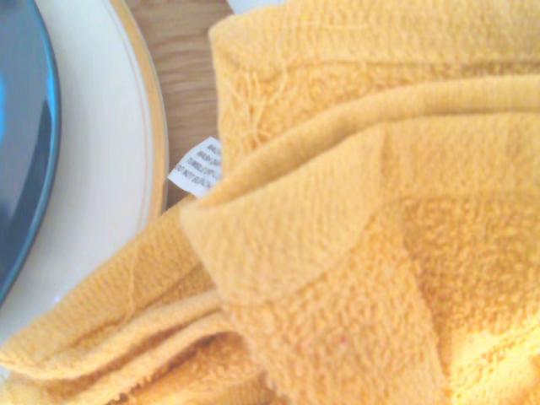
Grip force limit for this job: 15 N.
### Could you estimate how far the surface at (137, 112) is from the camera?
Approx. 6.7 in.

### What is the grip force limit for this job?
15 N

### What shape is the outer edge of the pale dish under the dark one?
Curved, apparently round

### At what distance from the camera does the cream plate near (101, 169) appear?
Approx. 6.6 in.

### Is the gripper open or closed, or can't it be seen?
The gripper can't be seen

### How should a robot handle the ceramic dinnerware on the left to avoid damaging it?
Gently, without dropping it

